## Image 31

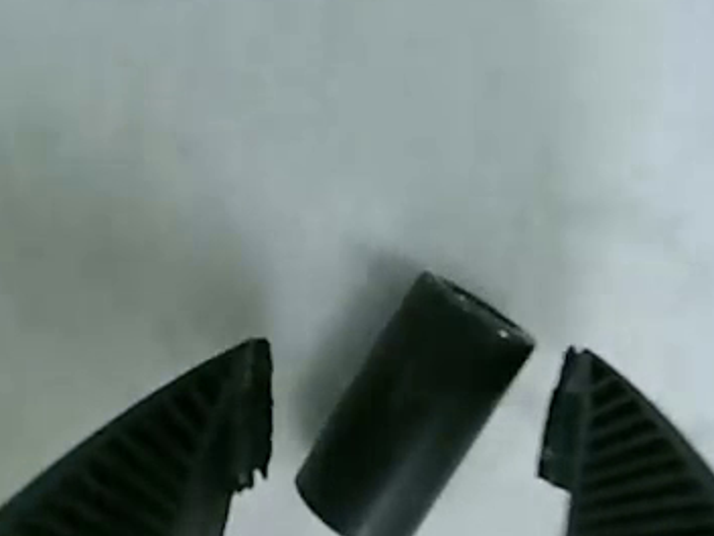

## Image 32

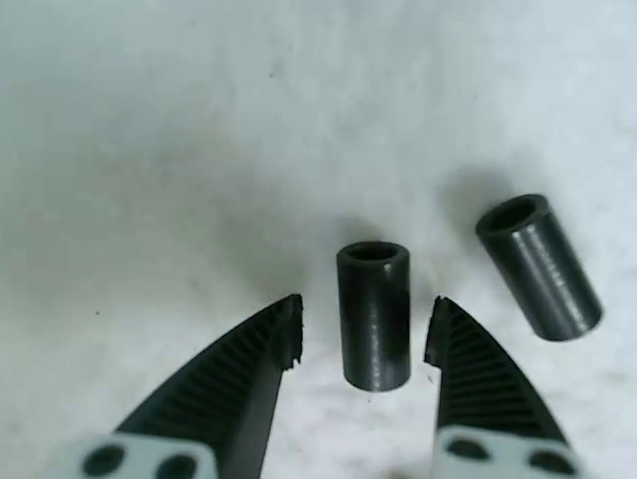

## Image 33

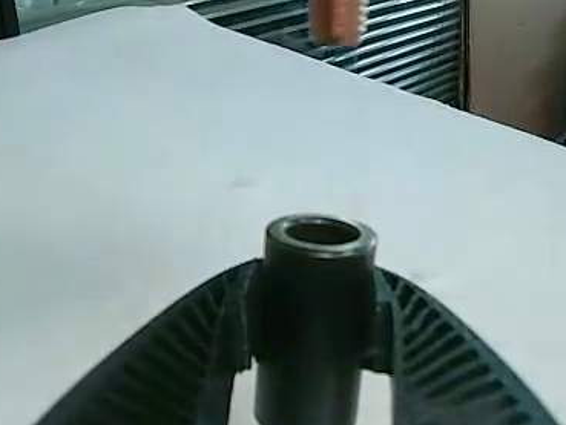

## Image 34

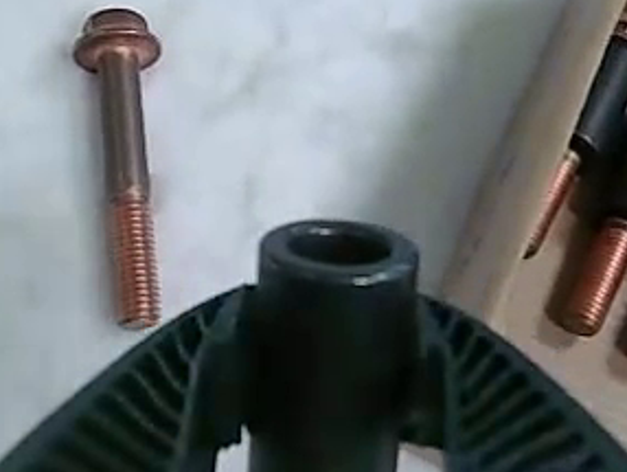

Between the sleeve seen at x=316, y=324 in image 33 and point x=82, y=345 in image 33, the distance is 21.3 centimetres.
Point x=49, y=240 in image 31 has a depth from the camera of 12.2 centimetres.
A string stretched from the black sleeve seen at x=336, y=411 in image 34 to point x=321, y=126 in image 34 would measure 13.3 centimetres.
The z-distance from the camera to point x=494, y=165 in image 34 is 24.6 centimetres.
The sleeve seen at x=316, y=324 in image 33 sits 12.3 centimetres from the camera.
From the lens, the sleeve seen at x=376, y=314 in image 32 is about 10.2 centimetres away.
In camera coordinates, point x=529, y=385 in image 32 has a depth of 9.1 centimetres.
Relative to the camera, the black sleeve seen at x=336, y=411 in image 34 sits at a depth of 12.3 centimetres.
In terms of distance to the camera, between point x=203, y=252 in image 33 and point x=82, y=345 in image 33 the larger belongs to point x=203, y=252 in image 33.
